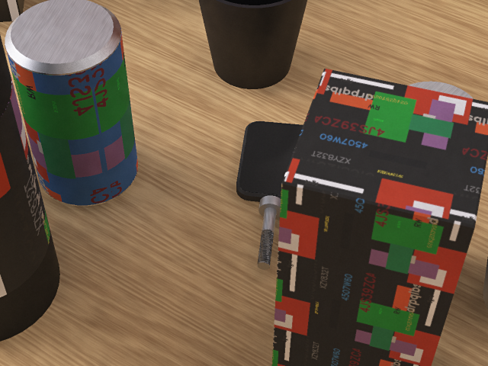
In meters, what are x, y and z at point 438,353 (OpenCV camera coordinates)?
(0.111, 0.097, 0.519)

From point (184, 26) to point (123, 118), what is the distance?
0.591 feet

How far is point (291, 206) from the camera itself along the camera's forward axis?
354 mm

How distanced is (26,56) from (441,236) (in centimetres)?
26.8

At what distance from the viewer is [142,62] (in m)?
0.681

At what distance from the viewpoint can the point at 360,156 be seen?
0.354 meters

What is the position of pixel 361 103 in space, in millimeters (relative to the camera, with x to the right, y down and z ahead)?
(48, -33, 373)

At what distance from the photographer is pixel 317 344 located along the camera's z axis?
422mm

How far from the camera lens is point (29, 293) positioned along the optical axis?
0.512 meters

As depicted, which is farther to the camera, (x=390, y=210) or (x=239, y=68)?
(x=239, y=68)

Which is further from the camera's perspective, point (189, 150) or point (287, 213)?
point (189, 150)

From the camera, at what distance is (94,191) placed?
1.884 ft

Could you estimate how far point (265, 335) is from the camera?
20.72 inches

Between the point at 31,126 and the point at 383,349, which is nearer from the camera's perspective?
the point at 383,349

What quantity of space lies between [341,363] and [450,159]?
125 millimetres

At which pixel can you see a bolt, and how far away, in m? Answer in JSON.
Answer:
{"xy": [268, 229], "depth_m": 0.563}

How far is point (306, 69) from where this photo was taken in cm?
67.7
